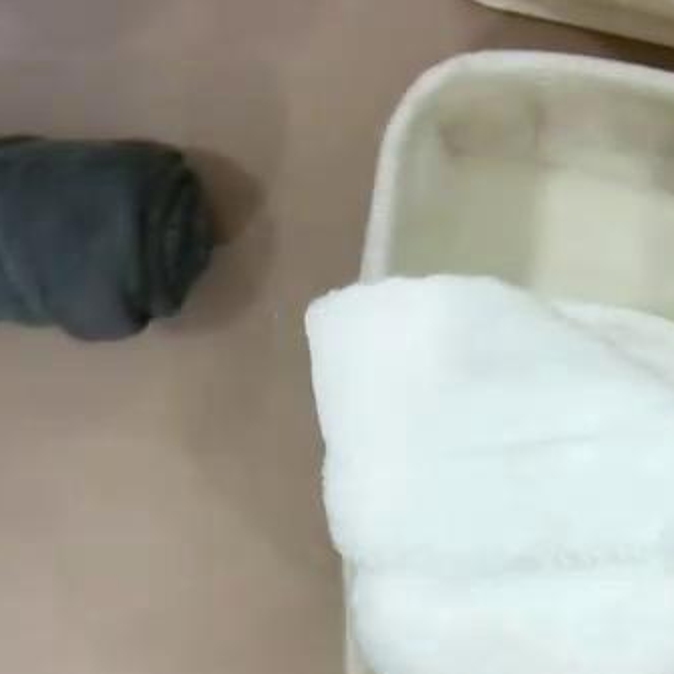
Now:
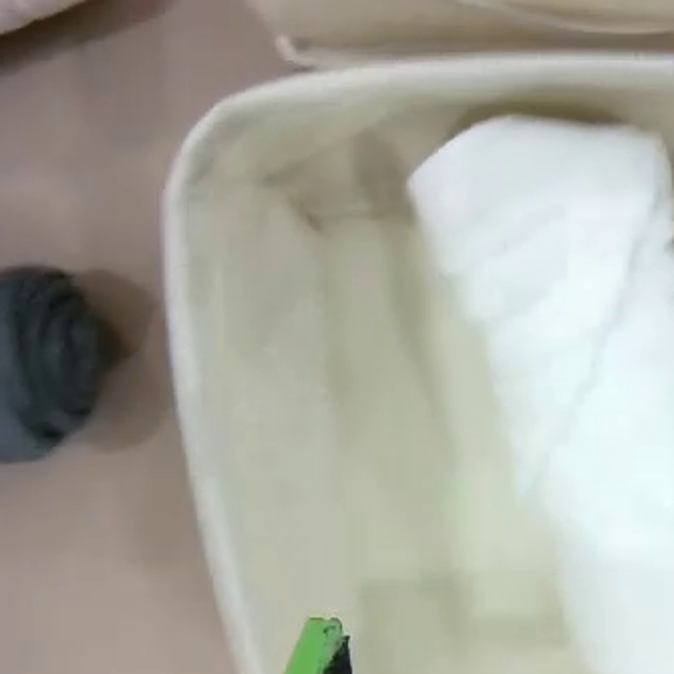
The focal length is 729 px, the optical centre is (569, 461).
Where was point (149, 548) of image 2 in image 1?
[206, 432]
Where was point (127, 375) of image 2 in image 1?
[217, 260]
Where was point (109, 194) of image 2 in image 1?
[231, 74]
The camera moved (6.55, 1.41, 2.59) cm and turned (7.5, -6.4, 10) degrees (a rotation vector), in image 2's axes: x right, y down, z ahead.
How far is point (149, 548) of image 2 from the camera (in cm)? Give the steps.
Match in image 1: (206, 432)
Lens distortion: too large to triangulate
Depth by eye ≈ 30.0 cm
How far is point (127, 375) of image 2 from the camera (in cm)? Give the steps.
Match in image 1: (217, 260)
Lens distortion: too large to triangulate
Depth by eye ≈ 27.8 cm
